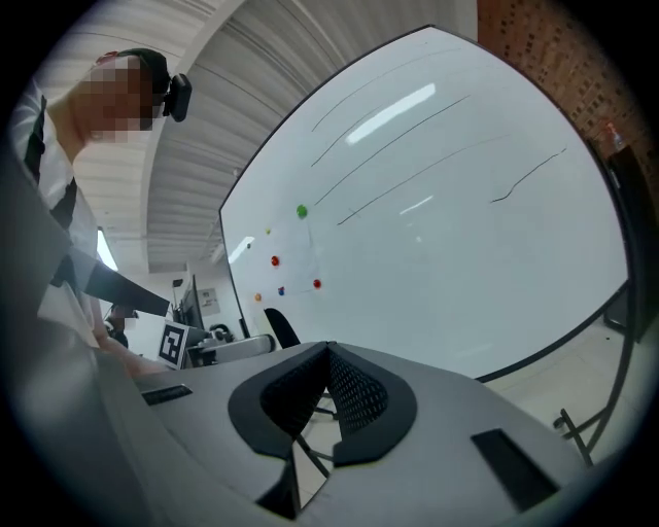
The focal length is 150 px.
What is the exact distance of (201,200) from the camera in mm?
1877

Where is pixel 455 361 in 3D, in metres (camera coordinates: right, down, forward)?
(0.256, 0.202, 0.229)

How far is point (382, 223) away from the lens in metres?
0.299

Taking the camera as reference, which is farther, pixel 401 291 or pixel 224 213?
pixel 224 213

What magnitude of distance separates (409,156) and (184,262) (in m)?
4.626

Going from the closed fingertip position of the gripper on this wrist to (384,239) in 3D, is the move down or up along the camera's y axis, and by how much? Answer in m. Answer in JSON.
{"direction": "up", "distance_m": 0.099}

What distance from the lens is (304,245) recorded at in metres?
0.410

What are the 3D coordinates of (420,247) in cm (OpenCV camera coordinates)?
(17.0, -2.7, 26.4)

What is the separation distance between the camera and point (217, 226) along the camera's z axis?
2.632m

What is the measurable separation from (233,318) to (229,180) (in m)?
3.008

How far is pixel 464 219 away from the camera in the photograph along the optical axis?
8.55 inches

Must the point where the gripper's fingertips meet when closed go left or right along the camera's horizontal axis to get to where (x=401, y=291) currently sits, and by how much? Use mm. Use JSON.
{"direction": "right", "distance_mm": 149}

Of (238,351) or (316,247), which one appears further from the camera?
(316,247)

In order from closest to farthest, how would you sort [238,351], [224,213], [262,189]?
1. [238,351]
2. [262,189]
3. [224,213]

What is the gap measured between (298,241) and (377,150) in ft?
0.982

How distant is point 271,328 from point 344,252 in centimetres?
22.3

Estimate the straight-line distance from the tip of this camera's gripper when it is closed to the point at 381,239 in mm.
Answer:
247

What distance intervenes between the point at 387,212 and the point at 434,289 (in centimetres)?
17.4

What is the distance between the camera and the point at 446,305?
0.242 metres

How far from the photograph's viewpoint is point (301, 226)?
413 mm

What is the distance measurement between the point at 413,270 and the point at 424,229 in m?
0.080

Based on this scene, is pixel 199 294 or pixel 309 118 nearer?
pixel 309 118

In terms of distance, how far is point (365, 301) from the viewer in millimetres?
329

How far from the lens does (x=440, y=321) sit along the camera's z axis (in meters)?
0.248

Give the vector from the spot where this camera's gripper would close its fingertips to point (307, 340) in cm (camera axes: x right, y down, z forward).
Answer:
(-5.8, 17.9, 32.2)

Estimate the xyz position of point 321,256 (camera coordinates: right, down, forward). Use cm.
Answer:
(-1.8, -1.3, 38.2)

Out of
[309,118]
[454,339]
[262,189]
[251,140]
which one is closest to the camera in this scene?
[454,339]
